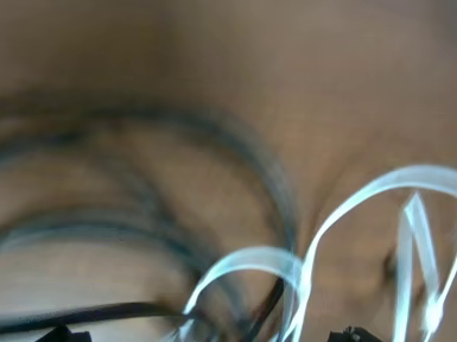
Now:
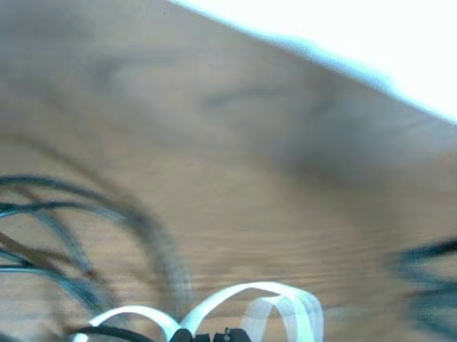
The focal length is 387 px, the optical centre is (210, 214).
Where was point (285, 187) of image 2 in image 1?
[418, 31]
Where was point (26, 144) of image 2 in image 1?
out of view
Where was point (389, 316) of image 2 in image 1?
out of view
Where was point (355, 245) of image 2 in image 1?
out of view
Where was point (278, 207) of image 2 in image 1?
[404, 62]
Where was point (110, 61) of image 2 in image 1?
out of view
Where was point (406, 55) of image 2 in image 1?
out of view
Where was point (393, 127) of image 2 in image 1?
out of view
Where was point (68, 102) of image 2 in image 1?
out of view
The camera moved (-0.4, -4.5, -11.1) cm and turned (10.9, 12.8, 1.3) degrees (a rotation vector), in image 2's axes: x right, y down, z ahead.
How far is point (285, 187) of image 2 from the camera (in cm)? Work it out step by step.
In image 1: (418, 31)
Lens distortion: small
Without the rotation = (418, 31) rotated by (-10.9, -12.8, -1.3) degrees = (305, 123)
Parallax in y = 123 − 187 = -64 px
Pixels from centre = 123 − 214 = -91 px
Depth = (focal length × move down − pixels from centre × move ahead) ÷ parallax = (387 × (-4.5) − (-91) × (-11.1)) ÷ (-64) = (-1741.5 − 1010.1) ÷ (-64) = -2751.6 ÷ (-64) = 43.0 cm
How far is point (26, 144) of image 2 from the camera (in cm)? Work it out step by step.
In image 1: out of view, so can't triangulate
Depth ≈ 27.4 cm
